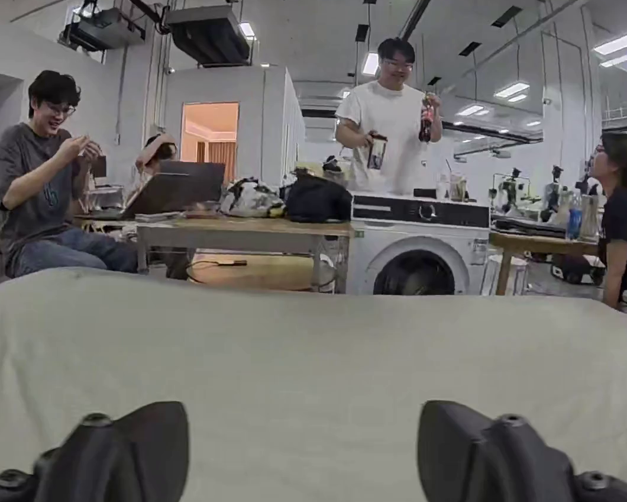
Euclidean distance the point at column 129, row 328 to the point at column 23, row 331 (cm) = 22.7
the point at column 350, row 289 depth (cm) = 130.2
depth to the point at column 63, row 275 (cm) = 87.4
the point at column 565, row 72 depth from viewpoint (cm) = 465.7
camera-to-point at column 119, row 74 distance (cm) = 478.9
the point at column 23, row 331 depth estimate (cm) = 48.3
